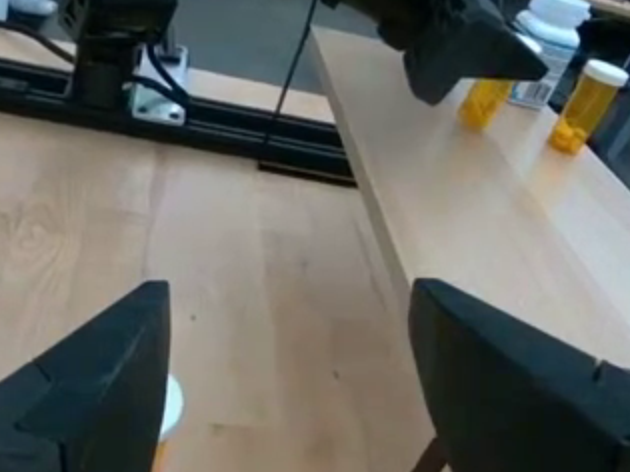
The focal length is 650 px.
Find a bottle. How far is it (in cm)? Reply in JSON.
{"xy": [605, 79], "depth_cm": 41.6}
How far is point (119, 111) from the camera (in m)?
0.608
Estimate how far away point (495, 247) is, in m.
0.319
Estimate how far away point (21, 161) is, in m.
0.540
